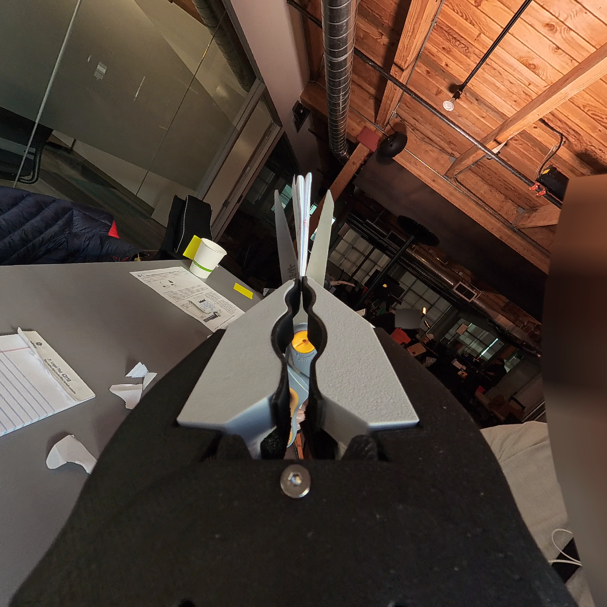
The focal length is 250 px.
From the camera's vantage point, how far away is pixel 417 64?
109.14 inches

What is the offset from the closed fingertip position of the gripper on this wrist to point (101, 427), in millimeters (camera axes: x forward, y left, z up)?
(148, 238, -161)

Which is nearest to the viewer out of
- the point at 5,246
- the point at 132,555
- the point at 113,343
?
the point at 132,555

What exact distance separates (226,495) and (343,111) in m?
3.72

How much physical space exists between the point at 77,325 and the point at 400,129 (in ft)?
15.20

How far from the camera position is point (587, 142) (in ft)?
7.59

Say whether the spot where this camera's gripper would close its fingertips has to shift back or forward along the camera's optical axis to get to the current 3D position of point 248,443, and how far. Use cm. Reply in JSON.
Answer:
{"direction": "back", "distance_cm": 8.3}

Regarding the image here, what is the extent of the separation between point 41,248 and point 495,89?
11.920 ft

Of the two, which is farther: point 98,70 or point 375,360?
point 98,70

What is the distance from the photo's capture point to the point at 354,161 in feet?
12.97

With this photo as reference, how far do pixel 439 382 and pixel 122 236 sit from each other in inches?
143.06

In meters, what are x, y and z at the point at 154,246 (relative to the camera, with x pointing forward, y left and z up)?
(3.194, 1.866, 0.716)

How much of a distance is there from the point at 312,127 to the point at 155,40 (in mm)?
3778

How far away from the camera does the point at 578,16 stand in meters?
1.66

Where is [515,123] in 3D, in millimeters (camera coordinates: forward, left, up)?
(2292, -1911, 1620)

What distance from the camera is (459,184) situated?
12.449ft

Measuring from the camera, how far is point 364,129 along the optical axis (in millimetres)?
3812

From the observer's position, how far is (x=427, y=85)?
2.93 meters

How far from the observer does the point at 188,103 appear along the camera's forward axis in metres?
2.35

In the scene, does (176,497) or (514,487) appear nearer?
(176,497)

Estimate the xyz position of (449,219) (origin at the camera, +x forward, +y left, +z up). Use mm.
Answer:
(3946, -2260, 1305)

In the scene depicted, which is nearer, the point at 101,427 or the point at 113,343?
the point at 101,427

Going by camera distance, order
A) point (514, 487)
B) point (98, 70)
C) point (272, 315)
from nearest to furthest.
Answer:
point (272, 315) < point (514, 487) < point (98, 70)

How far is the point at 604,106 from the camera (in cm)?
198.7

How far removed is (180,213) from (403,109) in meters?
3.49

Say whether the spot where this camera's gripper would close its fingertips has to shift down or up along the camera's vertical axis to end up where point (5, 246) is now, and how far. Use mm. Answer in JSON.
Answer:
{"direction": "up", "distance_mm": 131}

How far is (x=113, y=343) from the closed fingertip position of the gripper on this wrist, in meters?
0.41
